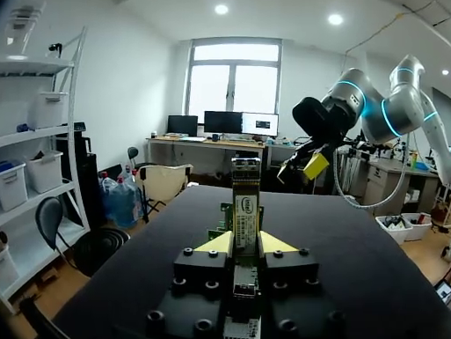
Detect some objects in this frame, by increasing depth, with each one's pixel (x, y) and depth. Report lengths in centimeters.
beige chair: [158, 184]; 137.5 cm
plastic water bottle: [107, 185]; 147.9 cm
plastic water bottle: [125, 213]; 148.3 cm
plastic water bottle: [131, 181]; 161.3 cm
wooden desk: [258, 148]; 238.7 cm
computer monitor: [252, 123]; 286.1 cm
computer monitor: [214, 121]; 293.0 cm
computer monitor: [179, 124]; 313.1 cm

